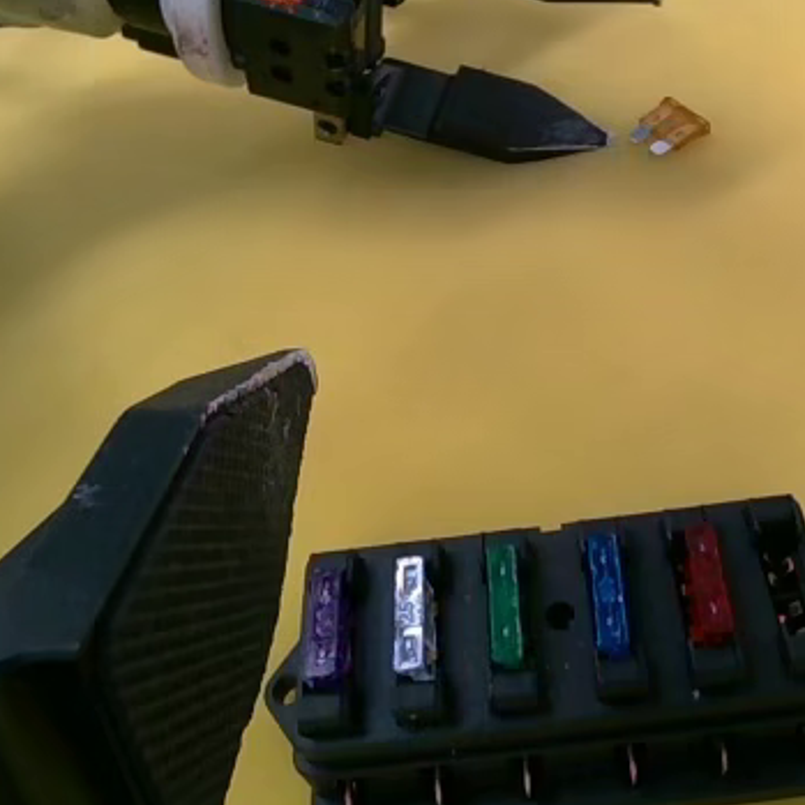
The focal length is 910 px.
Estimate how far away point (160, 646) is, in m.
0.065
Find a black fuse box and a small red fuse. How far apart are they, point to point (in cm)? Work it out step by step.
Black fuse box: at (653, 663), depth ≈ 14.5 cm
Small red fuse: at (709, 605), depth ≈ 14.5 cm
Gap across the image ≈ 1.3 cm
Depth gap = 14.5 - 14.5 = 0.0 cm
Distance = sqrt(gap across the image^2 + depth gap^2) = sqrt(1.3^2 + 0.0^2) = 1.3 cm
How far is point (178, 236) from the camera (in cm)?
26.1
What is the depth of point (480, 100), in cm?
26.9
